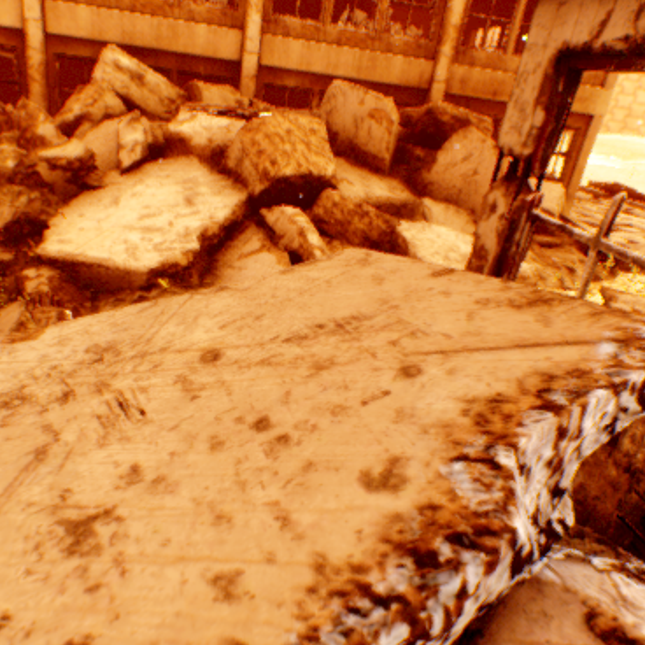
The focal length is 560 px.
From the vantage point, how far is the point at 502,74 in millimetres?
15964

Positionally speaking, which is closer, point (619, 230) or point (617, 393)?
point (617, 393)

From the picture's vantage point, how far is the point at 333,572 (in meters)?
1.18

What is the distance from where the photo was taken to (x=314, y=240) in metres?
8.24

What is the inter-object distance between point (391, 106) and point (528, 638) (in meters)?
11.0

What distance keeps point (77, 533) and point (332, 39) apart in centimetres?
1544

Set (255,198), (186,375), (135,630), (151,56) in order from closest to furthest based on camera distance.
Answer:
(135,630) → (186,375) → (255,198) → (151,56)

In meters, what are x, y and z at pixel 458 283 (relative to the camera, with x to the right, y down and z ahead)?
(0.54, -0.15, 2.34)

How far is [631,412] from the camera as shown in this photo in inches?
67.1

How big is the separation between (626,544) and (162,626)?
233 cm

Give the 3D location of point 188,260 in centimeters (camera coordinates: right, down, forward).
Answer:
(-188, -83, 777)

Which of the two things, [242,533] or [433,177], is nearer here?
[242,533]

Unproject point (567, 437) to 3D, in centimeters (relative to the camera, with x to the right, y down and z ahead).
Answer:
(66, 32, 156)

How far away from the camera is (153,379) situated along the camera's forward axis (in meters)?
2.01

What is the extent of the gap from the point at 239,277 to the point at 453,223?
464 cm

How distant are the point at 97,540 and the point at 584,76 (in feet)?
60.9

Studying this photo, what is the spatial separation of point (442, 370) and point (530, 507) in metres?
0.48

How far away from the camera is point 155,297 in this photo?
730 centimetres

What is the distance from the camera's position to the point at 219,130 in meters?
10.8

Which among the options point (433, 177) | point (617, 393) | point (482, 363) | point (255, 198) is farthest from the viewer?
point (433, 177)

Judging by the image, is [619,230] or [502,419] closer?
[502,419]

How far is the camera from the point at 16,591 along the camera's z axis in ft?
4.02

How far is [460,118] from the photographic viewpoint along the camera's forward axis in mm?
12598
